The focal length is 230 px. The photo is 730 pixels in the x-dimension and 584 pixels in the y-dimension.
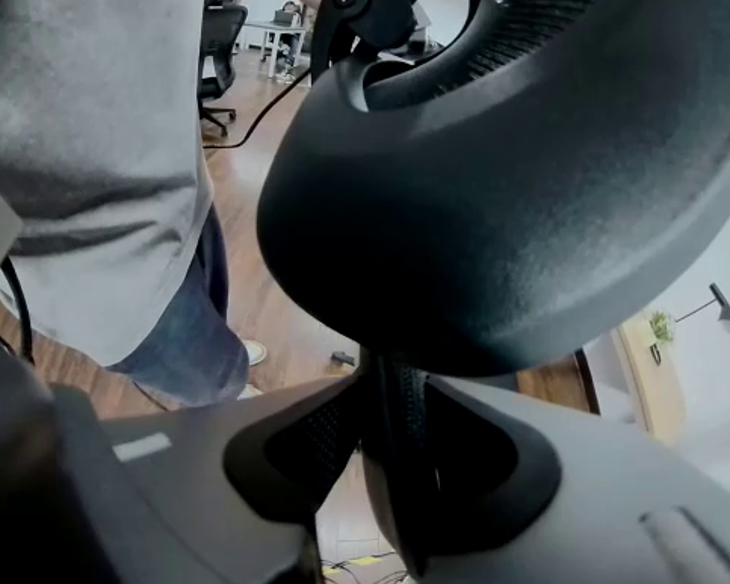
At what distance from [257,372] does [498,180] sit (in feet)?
3.35

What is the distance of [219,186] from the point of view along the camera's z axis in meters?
1.25

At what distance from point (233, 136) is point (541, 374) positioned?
9.734 ft

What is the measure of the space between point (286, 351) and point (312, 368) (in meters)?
0.13

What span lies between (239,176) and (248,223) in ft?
1.51

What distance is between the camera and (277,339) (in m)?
0.96

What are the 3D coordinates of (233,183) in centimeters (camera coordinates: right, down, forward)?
(-86.9, -67.2, 129.6)

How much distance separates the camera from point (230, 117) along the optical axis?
64.31 inches

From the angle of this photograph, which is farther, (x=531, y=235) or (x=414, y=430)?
(x=414, y=430)

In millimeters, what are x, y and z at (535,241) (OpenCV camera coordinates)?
(39, -11, 43)

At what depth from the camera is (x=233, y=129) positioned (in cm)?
157.9

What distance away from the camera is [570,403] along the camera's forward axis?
3.906 ft

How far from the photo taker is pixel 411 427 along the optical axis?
8.0cm

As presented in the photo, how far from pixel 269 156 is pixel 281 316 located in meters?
1.30

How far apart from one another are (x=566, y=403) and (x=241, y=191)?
2.61m

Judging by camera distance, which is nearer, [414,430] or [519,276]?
[519,276]

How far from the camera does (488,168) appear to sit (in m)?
0.04

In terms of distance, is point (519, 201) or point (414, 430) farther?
point (414, 430)

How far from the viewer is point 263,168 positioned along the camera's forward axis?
1443 millimetres

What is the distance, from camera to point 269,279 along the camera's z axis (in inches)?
42.24

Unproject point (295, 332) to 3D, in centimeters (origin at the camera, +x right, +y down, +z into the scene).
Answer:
(-30.7, 17.8, 100.0)
